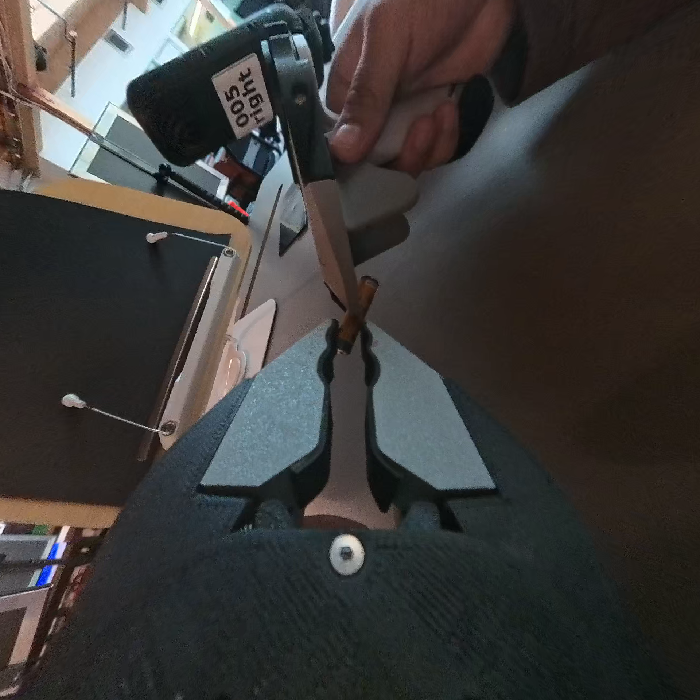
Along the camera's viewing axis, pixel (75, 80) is 460 cm out.
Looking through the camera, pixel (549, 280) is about 15 cm away.
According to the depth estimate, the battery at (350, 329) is 15 cm from the camera.
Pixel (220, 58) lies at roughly 16 cm from the camera.
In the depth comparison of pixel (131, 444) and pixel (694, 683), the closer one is pixel (694, 683).
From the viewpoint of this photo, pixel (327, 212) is 14 cm away.
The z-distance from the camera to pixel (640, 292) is 12 cm.
